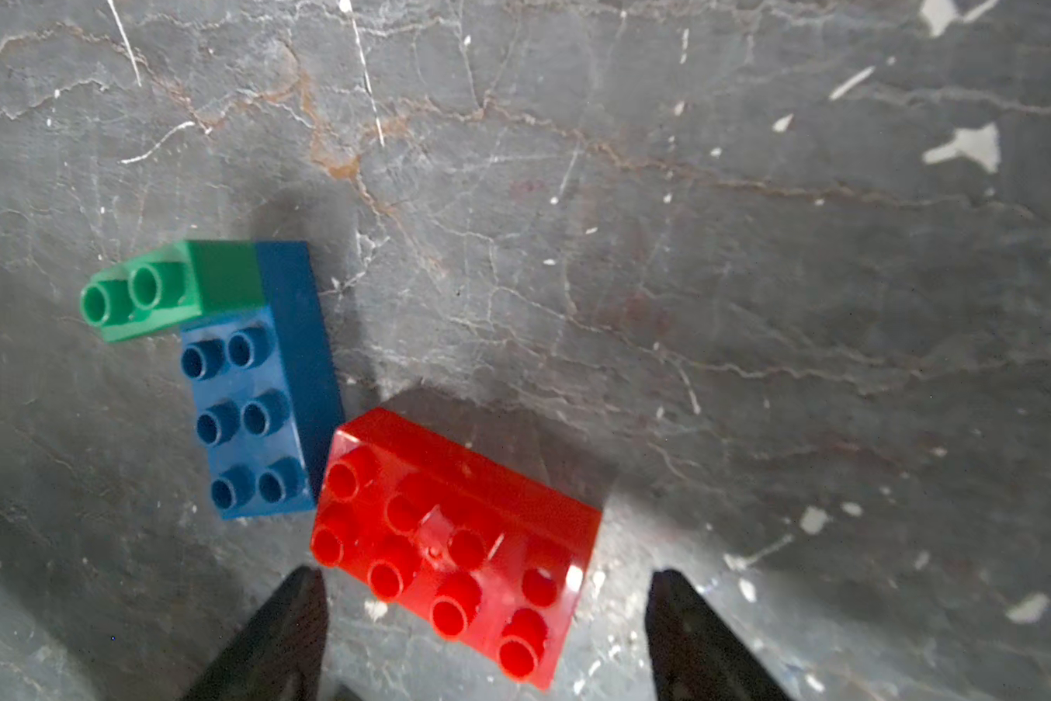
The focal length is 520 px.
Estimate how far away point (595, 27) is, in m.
0.111
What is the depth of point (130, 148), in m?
0.160
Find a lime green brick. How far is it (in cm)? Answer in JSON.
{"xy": [191, 281], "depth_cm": 11.0}
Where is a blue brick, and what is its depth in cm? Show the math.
Location: (253, 359)
Opposite edges: (193, 396), (332, 366)
Size in pixels = sqrt((332 - 193)**2 + (396 - 366)**2) = 142 px
Actual size ~ 3.6 cm
Distance from the camera = focal length * actual size / size in pixels = 520 * 3.6 / 142 = 13.2 cm
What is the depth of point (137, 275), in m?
0.109
